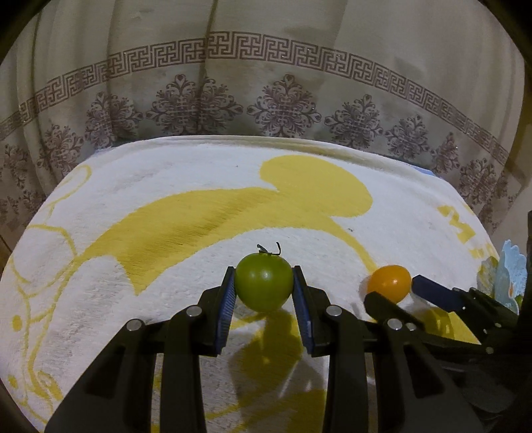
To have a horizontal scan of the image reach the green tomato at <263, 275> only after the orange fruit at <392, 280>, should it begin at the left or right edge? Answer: right
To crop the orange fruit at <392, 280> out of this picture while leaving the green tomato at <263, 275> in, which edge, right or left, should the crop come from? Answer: right
